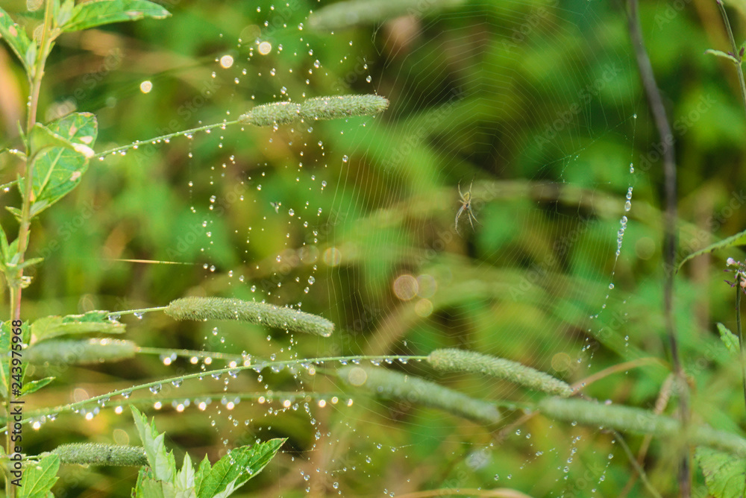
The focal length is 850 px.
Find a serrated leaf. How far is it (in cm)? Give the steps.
Location: (62, 159)
Edges: (33, 214), (86, 112)
Apparent size = √((86 - 33)² + (214 - 112)²) = 115 px
Actual size ≈ 3.8 cm
Distance = focal length · actual size / apparent size = 850 · 3.8 / 115 = 28.1 cm
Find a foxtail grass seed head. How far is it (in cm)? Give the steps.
Location: (249, 314)
Edges: (168, 305), (333, 324)
Apparent size = √((333 - 168)² + (324 - 305)²) = 166 px
Actual size ≈ 6.3 cm
Distance = focal length · actual size / apparent size = 850 · 6.3 / 166 = 32.3 cm
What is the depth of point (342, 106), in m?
0.342
